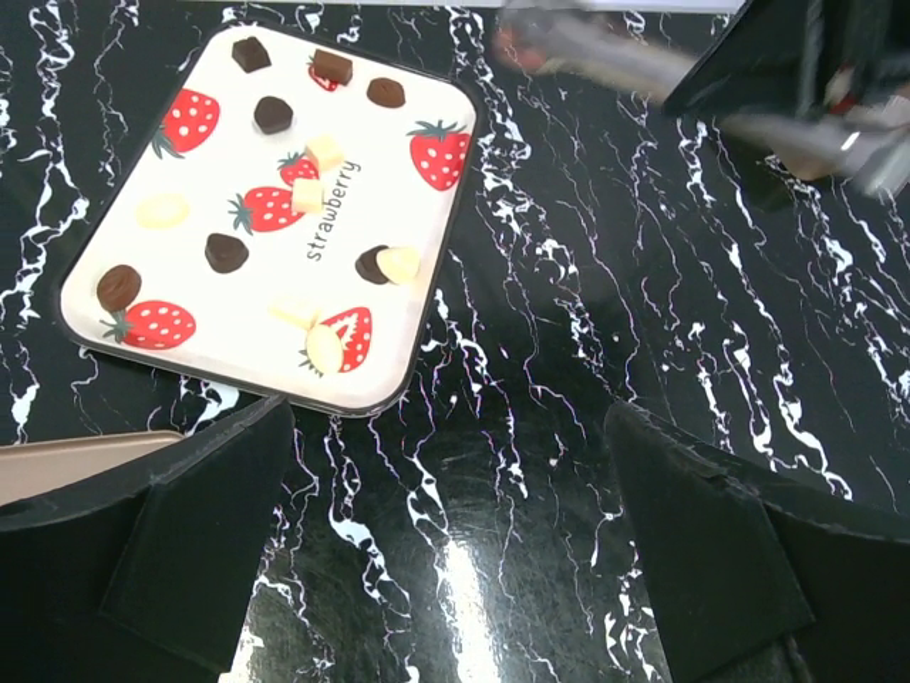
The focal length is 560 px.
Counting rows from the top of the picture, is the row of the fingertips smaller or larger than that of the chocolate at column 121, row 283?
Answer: larger
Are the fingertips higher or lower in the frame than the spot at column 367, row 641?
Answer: higher
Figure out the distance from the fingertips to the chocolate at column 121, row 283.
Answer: 0.36 m
